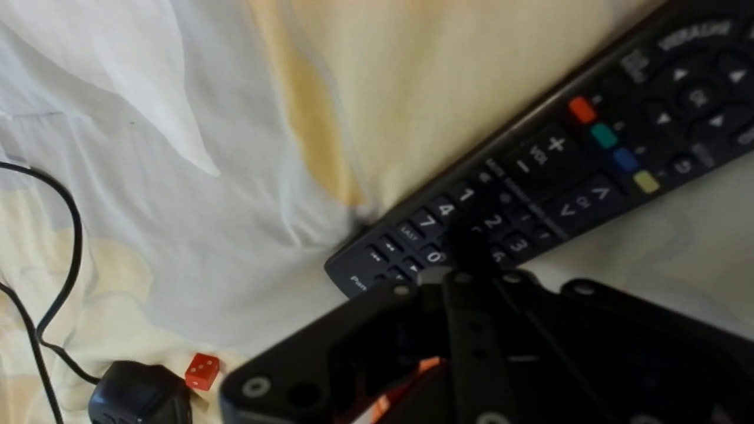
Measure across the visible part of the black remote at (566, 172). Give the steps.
Actual span ≈ 4.5 cm
Edges: (522, 113), (604, 222)
Apparent span = √((604 - 522)² + (222 - 113)²) = 136 px
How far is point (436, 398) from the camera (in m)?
0.084
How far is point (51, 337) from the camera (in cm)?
33.0
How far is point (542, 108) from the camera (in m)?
0.130
